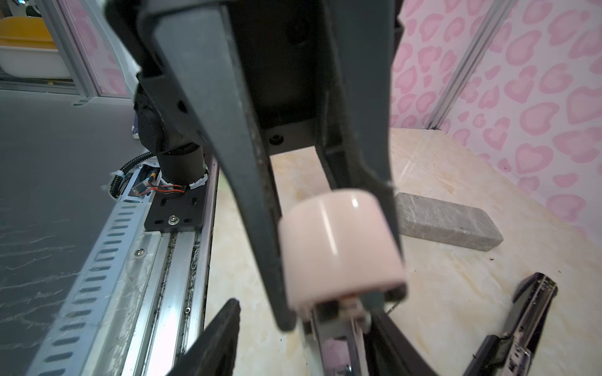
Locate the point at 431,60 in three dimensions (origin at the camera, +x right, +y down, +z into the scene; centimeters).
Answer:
(40.1, -36.3, 64.1)

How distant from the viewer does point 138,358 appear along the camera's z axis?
0.190 m

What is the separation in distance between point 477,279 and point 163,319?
0.410m

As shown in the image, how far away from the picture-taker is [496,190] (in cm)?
49.6

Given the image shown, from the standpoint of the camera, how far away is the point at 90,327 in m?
0.198

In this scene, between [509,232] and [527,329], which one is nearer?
[527,329]

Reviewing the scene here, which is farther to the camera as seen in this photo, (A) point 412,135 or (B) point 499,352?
(A) point 412,135

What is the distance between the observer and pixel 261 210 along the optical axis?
0.050 metres

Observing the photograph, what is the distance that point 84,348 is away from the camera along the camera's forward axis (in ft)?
0.617

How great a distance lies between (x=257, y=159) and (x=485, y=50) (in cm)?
87.9

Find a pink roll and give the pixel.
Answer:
(339, 248)

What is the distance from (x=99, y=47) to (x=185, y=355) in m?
0.661

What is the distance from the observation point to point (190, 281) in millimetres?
247

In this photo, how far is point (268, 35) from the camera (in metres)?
0.066

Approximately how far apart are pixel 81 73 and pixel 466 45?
1.012m

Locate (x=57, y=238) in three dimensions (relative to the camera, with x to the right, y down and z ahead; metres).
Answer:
(-0.289, 0.057, 0.252)

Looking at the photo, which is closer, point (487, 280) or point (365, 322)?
point (365, 322)

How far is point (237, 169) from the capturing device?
50 millimetres
